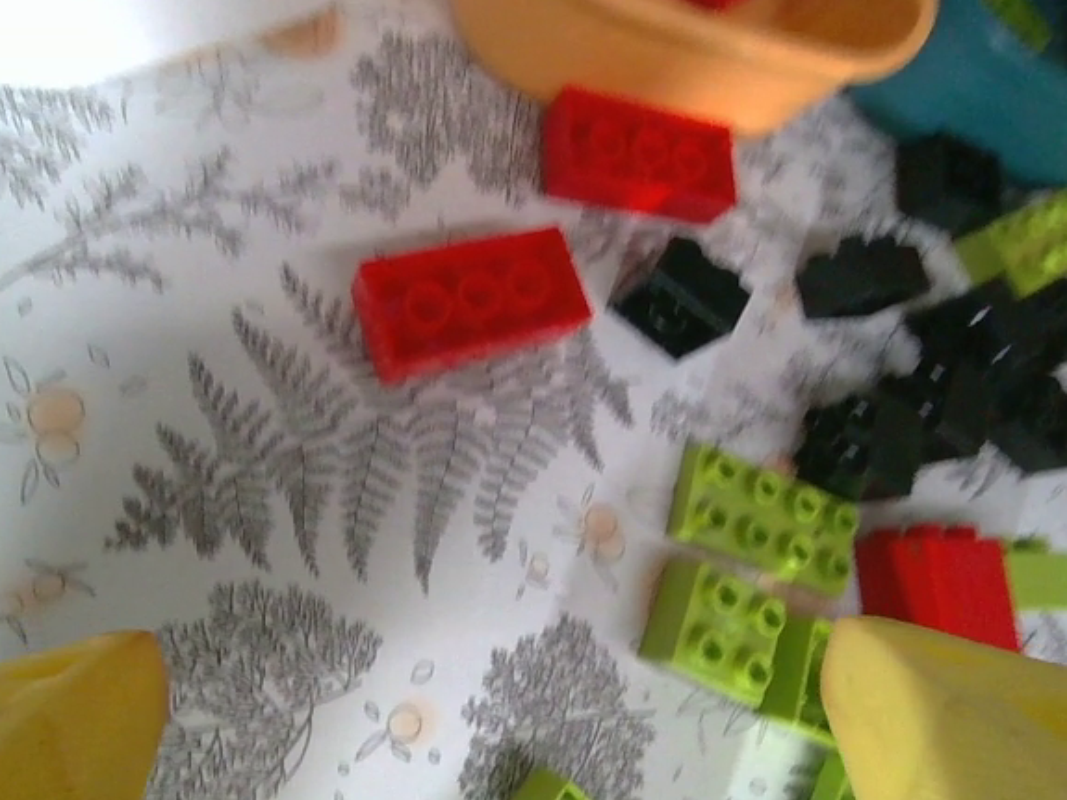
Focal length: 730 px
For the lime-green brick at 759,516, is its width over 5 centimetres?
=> nope
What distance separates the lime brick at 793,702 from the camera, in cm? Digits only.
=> 20.6
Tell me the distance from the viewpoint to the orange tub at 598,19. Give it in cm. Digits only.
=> 20.4
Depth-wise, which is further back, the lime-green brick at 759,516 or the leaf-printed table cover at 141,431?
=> lime-green brick
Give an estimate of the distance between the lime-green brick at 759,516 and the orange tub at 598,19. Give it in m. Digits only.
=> 0.158
